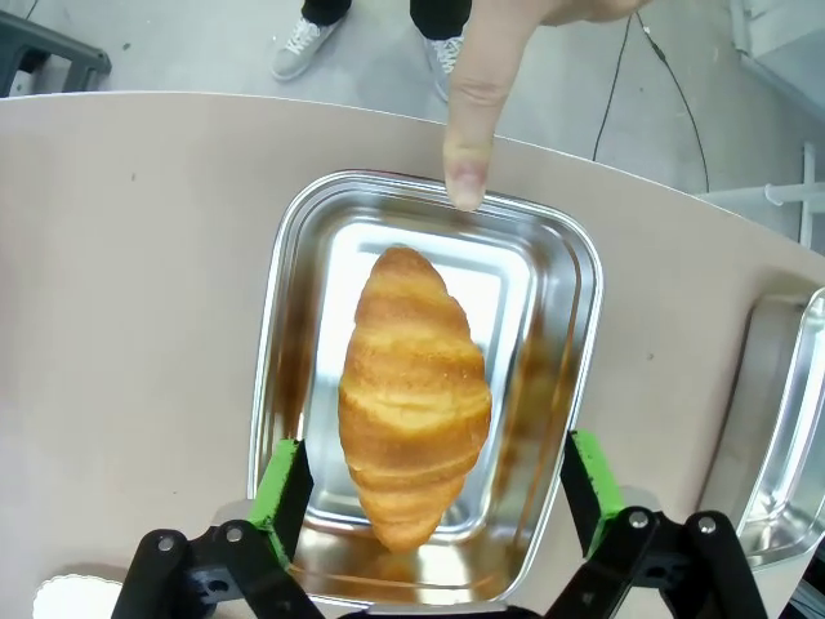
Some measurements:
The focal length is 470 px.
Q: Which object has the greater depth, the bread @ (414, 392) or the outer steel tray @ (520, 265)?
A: outer steel tray
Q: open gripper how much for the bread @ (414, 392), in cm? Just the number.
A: 6.4
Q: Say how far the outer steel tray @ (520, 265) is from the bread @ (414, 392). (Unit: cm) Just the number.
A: 8.4
